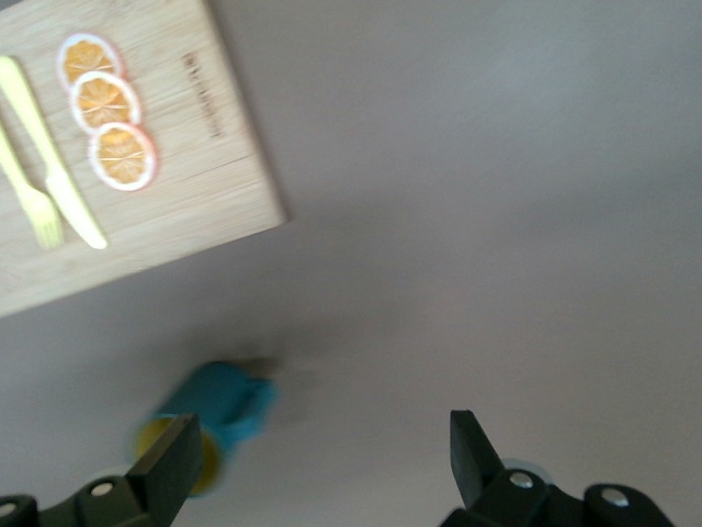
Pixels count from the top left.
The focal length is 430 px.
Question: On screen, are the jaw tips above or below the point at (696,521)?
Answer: Above

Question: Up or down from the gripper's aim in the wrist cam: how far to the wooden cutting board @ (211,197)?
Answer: Up 9.4 centimetres

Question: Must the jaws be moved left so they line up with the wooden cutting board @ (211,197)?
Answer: Yes

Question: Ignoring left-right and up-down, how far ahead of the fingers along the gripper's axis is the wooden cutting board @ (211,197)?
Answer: Approximately 20.9 centimetres

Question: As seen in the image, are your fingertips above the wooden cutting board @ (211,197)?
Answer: No

